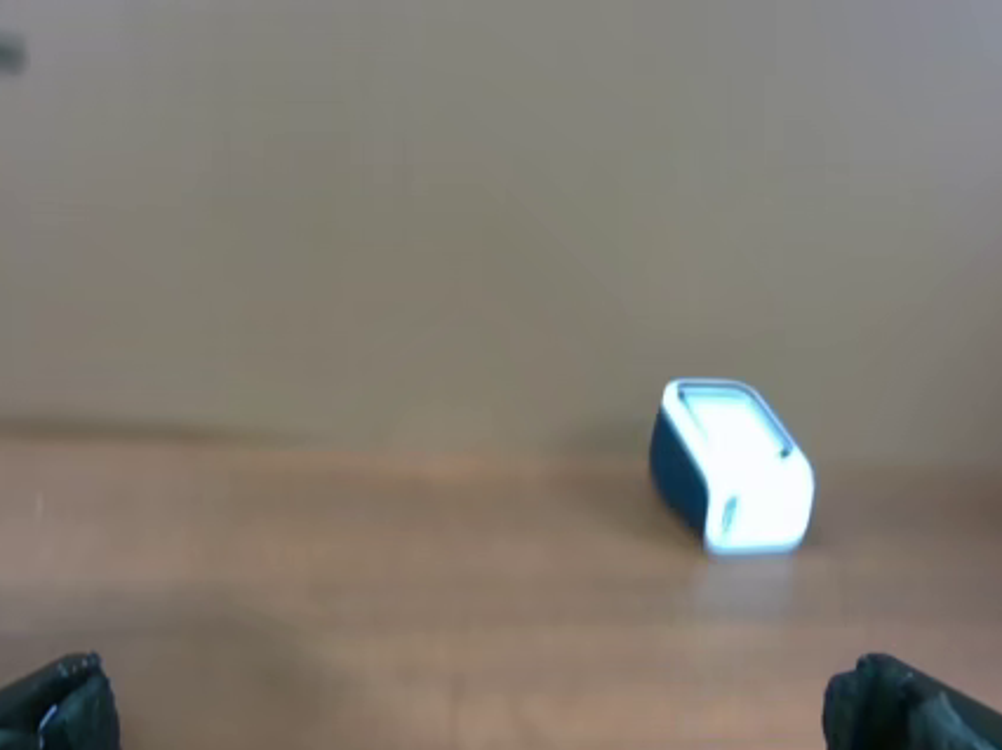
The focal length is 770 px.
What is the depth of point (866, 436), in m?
0.723
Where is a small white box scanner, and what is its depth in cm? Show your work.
Pixel: (730, 469)
Endpoints: (650, 466), (810, 466)
Span in the image = 810 - 650 = 160 px
Physical span ≈ 11.8 cm
Distance from the camera = focal length × physical span / span in the image = 770 × 11.8 / 160 = 56.8 cm
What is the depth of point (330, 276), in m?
0.590
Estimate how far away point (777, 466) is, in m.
0.551
